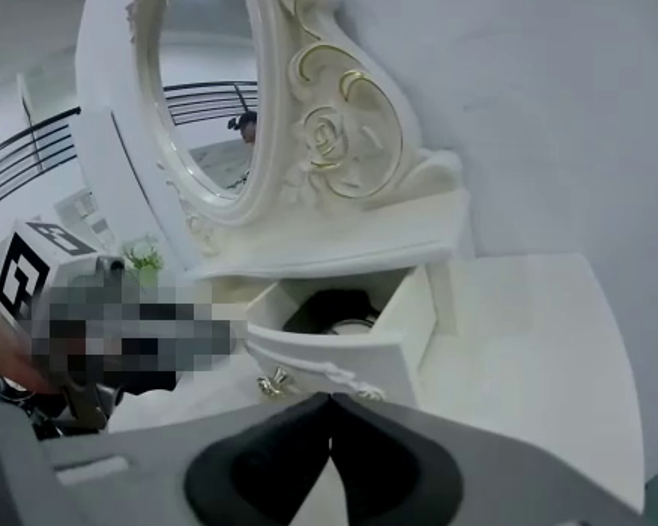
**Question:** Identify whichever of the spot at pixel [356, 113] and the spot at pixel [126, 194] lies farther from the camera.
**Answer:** spot at pixel [126, 194]

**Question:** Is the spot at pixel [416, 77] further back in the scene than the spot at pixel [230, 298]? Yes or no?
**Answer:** No

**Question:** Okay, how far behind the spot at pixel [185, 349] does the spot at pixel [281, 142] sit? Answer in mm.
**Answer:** 158

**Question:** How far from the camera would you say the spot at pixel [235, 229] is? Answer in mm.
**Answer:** 489

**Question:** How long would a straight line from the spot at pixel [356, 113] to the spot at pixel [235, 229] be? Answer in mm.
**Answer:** 368

